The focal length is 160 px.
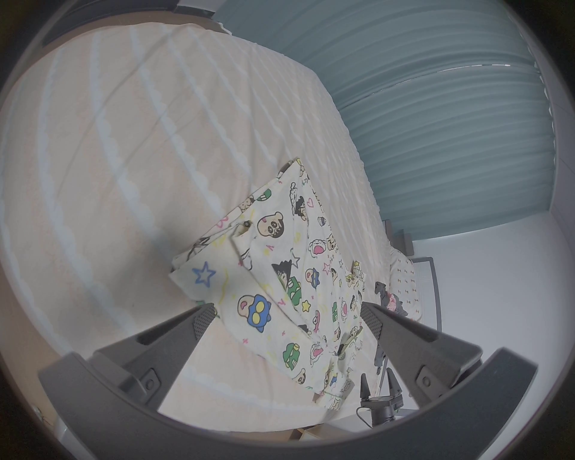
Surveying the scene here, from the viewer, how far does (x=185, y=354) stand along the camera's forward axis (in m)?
0.055

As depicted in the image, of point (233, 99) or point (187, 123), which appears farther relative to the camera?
point (233, 99)

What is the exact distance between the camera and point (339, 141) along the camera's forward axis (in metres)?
0.686

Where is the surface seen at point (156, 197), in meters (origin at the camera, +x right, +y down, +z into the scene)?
(-0.133, -0.033, 0.129)

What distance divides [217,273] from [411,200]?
6.020 ft

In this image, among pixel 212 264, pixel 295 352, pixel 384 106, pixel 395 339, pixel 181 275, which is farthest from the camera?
pixel 384 106

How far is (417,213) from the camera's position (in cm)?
138.6

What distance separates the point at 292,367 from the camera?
0.208 m

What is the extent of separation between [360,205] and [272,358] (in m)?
0.704

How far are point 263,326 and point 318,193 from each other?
32.1cm

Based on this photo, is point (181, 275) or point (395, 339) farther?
point (181, 275)

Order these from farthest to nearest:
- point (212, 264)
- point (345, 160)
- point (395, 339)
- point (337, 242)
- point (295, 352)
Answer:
point (345, 160) > point (337, 242) > point (295, 352) > point (212, 264) > point (395, 339)

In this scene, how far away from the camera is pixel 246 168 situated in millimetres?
224

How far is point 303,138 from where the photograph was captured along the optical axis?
1.257 feet

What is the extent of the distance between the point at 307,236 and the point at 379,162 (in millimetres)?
1382

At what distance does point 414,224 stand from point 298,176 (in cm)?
191.3

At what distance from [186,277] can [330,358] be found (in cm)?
36.9

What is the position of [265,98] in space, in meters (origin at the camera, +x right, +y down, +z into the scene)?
(-0.050, -0.313, 0.297)

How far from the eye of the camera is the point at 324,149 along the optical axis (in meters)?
0.485

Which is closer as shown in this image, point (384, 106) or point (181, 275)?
point (181, 275)

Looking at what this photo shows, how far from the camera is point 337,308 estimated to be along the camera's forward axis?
353 millimetres

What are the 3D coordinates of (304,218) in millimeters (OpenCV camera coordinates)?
(36, -22, 305)

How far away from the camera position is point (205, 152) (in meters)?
0.178
